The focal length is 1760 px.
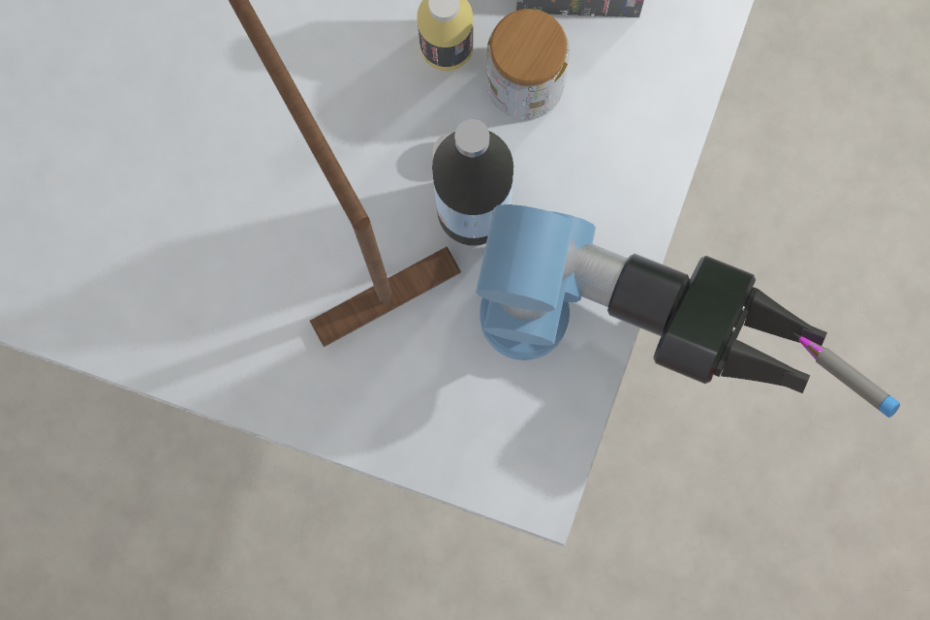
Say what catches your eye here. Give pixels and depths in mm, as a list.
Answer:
- bottle (446, 33): 1744 mm

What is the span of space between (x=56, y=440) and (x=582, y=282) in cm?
104.9

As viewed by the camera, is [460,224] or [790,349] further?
[790,349]

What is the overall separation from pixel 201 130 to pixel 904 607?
121.7 cm

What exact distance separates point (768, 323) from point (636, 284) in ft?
0.463

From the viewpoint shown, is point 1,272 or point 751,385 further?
point 751,385

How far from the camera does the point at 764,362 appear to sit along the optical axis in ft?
5.470

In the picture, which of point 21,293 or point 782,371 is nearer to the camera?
point 782,371

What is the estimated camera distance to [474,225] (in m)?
1.716

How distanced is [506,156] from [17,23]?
0.583 m

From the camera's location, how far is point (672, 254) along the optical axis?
8.244 ft

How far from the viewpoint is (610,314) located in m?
1.724

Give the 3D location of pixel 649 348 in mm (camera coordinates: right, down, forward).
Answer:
(261, 54, 2492)

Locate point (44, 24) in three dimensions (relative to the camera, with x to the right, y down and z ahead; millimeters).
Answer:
(-444, -301, 1861)

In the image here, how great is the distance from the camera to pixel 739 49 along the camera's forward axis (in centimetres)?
255.9

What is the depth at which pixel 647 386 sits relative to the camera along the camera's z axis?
2.484 m

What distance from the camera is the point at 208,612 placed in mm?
2440

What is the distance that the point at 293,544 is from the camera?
245.4 cm
